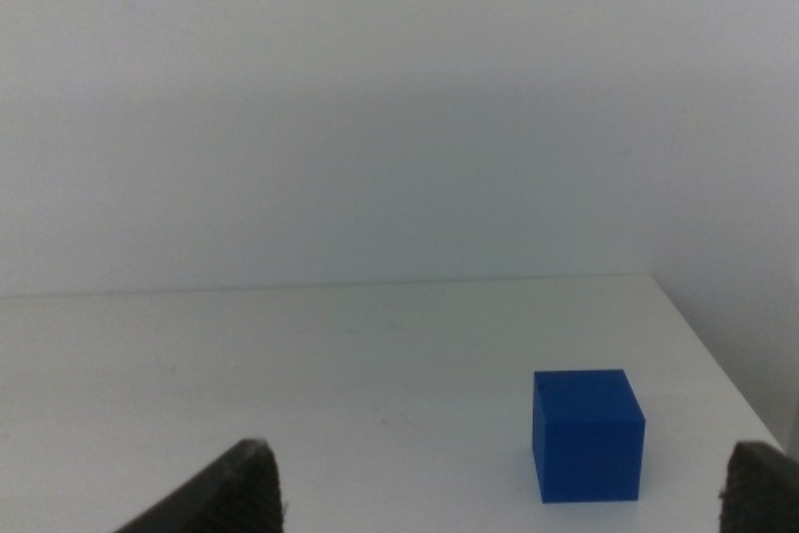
> Where does the blue cube sit, left or right, with respect to the gripper?
Right
> How much approach distance remains between the fingertips and the blue cube?
21.7 cm
